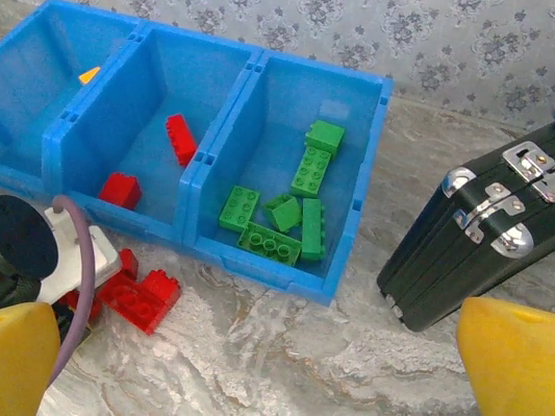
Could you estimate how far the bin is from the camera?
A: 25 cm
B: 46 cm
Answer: B
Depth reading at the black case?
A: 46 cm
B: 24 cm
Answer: B
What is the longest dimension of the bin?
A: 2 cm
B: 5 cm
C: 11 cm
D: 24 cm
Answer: D
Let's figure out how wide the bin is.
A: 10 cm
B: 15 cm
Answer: B
